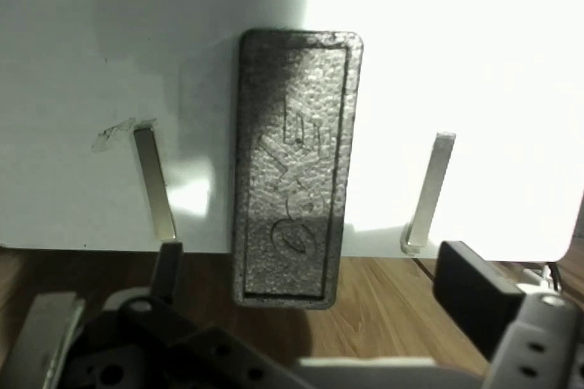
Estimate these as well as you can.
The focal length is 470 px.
How wide do my fingers need to spread to hold the grey speckled block near (293,166)? -> around 46 mm
Figure out the length of the grey speckled block near (293,166). -> around 115 mm
Which is closer to the camera if you compare the smaller white panel near (44,190) and the grey speckled block near (293,166)? -> the grey speckled block
